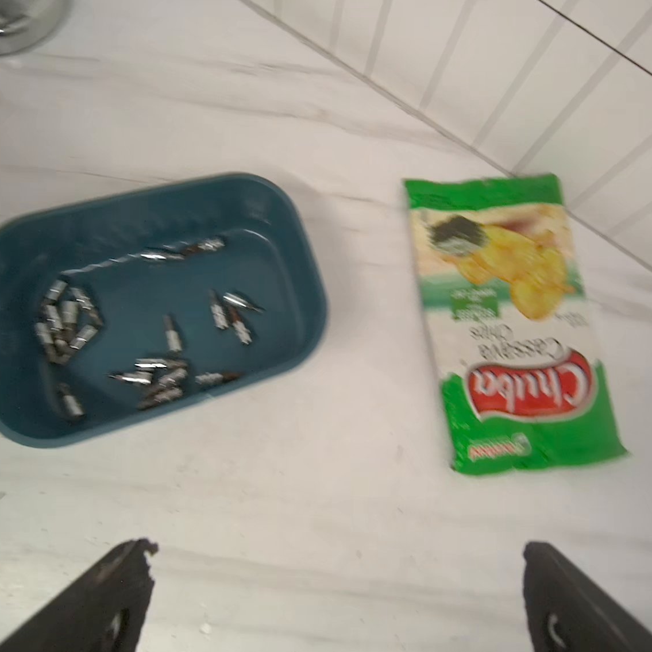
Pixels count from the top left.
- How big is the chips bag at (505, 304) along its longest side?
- 28.6 cm.
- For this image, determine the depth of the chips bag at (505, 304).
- 39.1 cm.
